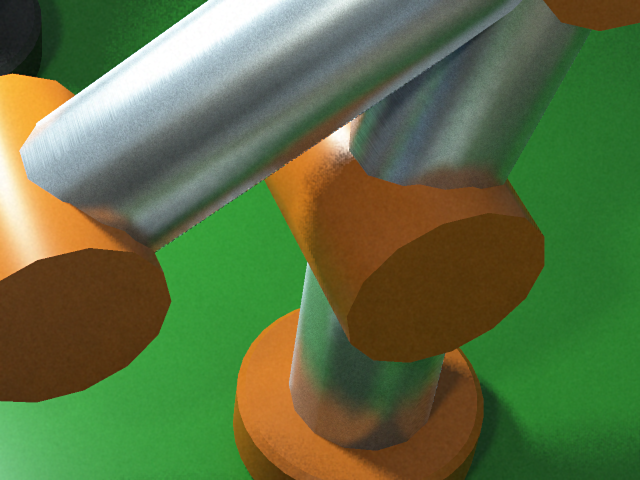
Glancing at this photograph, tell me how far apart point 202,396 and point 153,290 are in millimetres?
208

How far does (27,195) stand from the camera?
0.776 m

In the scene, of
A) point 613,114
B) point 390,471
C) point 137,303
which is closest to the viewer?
point 137,303

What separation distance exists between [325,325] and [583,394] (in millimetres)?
198

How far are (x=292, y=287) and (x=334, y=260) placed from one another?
23.1 centimetres

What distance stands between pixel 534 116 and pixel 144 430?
29.5 centimetres

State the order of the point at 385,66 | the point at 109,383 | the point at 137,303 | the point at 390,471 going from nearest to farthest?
the point at 385,66
the point at 137,303
the point at 390,471
the point at 109,383

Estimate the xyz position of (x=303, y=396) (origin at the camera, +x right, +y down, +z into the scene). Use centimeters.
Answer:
(-0.8, 7.7, 94.0)

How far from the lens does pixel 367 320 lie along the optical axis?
0.826m

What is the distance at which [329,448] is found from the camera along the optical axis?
3.088ft

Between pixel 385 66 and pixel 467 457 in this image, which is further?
pixel 467 457

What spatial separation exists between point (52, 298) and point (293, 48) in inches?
5.59

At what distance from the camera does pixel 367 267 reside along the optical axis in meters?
0.804

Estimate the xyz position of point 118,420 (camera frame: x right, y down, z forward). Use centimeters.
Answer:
(-10.3, 9.2, 98.2)

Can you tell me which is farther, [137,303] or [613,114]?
[613,114]

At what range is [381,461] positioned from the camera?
0.939 meters

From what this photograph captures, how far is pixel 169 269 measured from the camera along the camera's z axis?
1052 mm

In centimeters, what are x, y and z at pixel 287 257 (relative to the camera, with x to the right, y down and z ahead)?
(-1.8, 1.0, 106.7)

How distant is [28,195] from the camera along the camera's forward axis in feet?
2.546

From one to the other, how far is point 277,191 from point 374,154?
7.1cm

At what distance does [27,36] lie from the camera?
1.111m

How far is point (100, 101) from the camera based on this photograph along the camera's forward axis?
2.551 ft

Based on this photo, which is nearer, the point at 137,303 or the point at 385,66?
the point at 385,66
